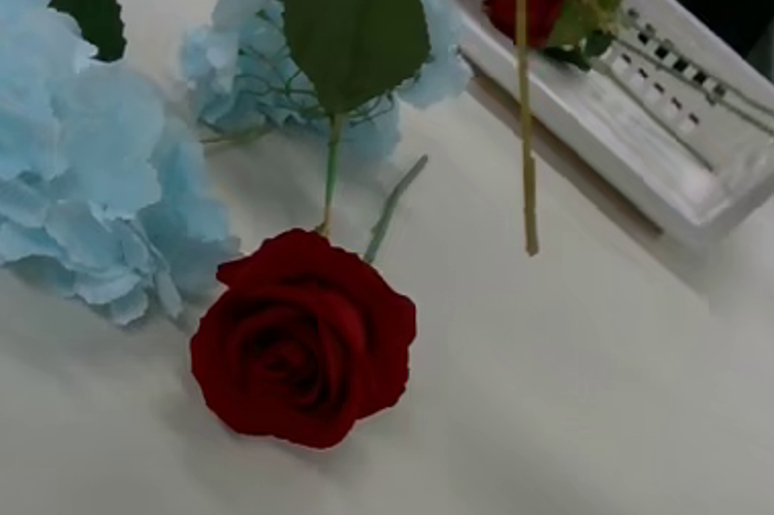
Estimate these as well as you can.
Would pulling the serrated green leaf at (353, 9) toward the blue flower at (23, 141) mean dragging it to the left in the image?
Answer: Yes
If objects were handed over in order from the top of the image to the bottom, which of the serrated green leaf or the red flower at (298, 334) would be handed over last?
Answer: The red flower
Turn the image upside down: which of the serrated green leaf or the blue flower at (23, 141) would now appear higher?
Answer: The blue flower
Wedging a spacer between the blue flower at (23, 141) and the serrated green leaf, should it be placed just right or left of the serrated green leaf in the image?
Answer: Left
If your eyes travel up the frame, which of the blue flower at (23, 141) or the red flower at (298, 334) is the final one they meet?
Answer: The blue flower
